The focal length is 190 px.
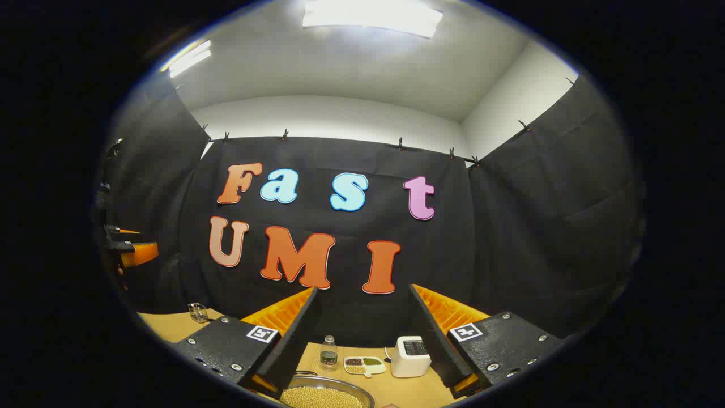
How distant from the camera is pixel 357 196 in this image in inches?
30.94

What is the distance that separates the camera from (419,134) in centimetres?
173.7

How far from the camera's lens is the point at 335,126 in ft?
5.440

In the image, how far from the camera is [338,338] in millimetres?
580

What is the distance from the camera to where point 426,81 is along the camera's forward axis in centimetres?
140.0

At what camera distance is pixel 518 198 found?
0.549m

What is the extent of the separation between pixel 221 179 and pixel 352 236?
0.833 m

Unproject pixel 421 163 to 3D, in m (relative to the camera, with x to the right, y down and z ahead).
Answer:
(0.289, -0.253, 0.854)

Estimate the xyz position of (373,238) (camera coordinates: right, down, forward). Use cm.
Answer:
(4.1, 14.0, 72.1)

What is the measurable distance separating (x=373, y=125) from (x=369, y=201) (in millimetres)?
1322

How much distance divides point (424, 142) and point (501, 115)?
91.2 cm

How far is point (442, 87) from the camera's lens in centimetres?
142.4

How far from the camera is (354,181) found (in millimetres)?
806

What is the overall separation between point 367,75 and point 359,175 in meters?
1.582

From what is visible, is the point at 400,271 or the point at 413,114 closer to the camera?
the point at 400,271

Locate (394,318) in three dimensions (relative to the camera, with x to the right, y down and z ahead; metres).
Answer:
(0.132, 0.534, 0.633)

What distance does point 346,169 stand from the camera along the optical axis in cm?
83.1

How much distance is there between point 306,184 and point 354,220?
29.9 centimetres

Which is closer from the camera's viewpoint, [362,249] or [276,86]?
[362,249]

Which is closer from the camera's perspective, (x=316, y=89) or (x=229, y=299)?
(x=229, y=299)

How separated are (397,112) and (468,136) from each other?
885 mm
